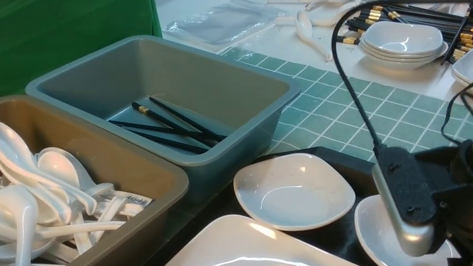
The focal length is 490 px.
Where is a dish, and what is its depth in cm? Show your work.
Pixel: (296, 196)
Edges: (242, 207), (345, 180)
Apparent span = √((345 - 242)² + (207 - 180)²) = 106 px
Actual span ≈ 12.6 cm
Distance from the camera = focal length · actual span / apparent span = 490 · 12.6 / 106 = 58.2 cm
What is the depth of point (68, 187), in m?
0.503
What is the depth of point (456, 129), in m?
0.705
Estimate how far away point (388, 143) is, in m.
0.684
